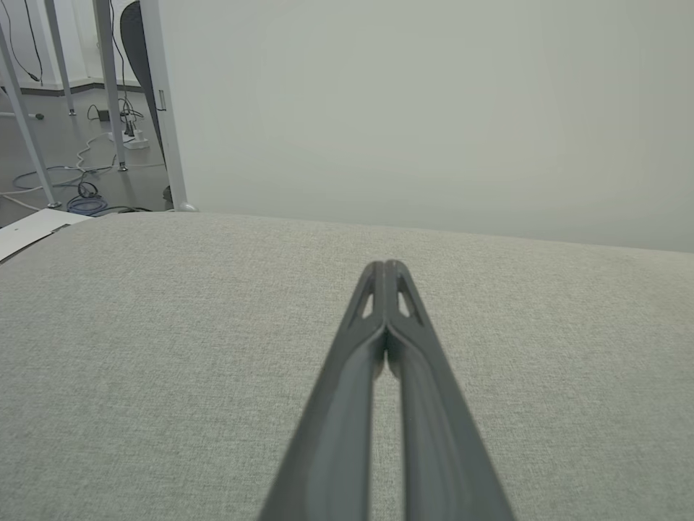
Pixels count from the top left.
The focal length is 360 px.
How far would I have to move to get from the spot at pixel (208, 216) to the spot at pixel (289, 132) in a straight line (m)? Round it. Use a full sentence. The estimated distance from the spot at pixel (289, 132) to the spot at pixel (208, 216) is 0.25 meters.
Tell me how much more distant the spot at pixel (671, 237) is than the spot at pixel (656, 320). [m] Round it. Use a full sentence. The spot at pixel (671, 237) is more remote from the camera than the spot at pixel (656, 320) by 0.35 meters.
dist the spot at pixel (85, 211) to the spot at pixel (656, 320) (m)? Round it. Use a full sentence. As the crow flies, the spot at pixel (85, 211) to the spot at pixel (656, 320) is 1.45 meters.
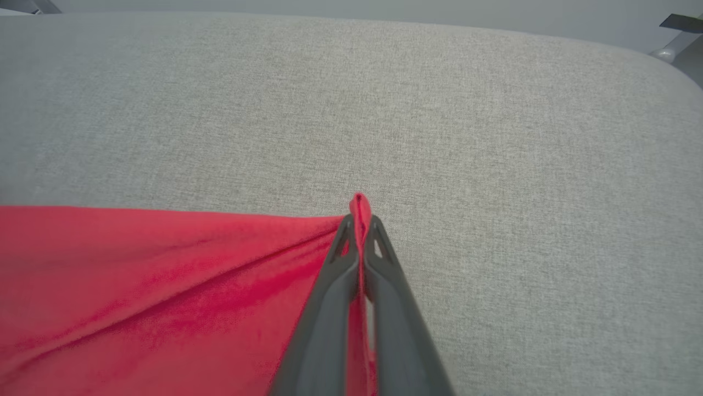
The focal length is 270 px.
How far would I have to move to get from the spot at pixel (615, 166) to the spot at pixel (115, 172) in a straight line (m)? Round it. Use a full sentence. The estimated distance from the spot at pixel (115, 172) to the spot at pixel (615, 166) is 0.35 meters.
dist the spot at pixel (198, 152) to the spot at pixel (585, 342) (m)? Round it. Use a full sentence. As the crow flies, the spot at pixel (198, 152) to the spot at pixel (585, 342) is 0.27 meters.
